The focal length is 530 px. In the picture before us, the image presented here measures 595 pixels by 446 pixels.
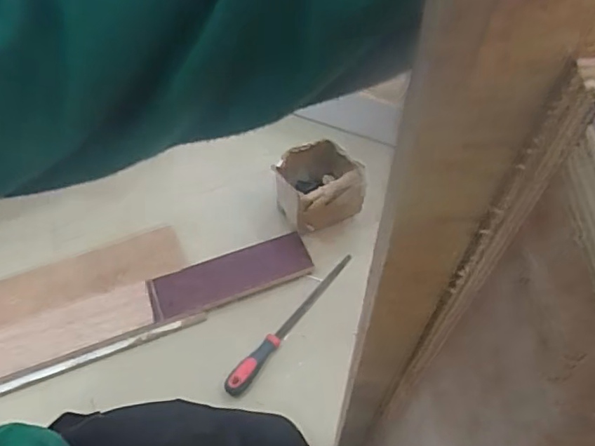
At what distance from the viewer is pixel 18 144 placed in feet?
0.598

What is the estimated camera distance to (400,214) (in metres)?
0.193

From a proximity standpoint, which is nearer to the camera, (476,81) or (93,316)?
(476,81)

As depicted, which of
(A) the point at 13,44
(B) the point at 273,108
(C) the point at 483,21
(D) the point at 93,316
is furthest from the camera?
(D) the point at 93,316

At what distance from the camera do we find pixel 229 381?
0.764 metres

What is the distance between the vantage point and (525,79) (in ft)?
0.440

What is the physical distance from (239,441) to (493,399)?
43.6 centimetres

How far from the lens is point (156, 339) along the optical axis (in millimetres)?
827

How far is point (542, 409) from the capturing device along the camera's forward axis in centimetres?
14.6

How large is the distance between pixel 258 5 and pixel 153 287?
0.757m

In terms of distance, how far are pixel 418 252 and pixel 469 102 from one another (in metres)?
0.086

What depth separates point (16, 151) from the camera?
184 millimetres

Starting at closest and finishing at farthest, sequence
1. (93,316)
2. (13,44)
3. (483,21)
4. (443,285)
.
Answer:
(483,21), (13,44), (443,285), (93,316)

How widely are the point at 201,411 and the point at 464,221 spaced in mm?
462

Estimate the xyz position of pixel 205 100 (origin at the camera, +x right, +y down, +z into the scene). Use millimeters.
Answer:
(-32, -42, 181)

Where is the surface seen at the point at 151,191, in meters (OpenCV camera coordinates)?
(-0.277, -0.061, 1.003)

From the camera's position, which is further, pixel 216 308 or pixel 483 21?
pixel 216 308

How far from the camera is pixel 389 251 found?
217 millimetres

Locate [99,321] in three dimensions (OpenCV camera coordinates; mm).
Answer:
(-309, 154, 821)

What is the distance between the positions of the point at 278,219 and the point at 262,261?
0.118 metres

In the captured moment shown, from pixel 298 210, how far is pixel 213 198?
0.652ft

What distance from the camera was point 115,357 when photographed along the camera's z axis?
31.83 inches

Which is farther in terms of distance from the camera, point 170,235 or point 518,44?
point 170,235
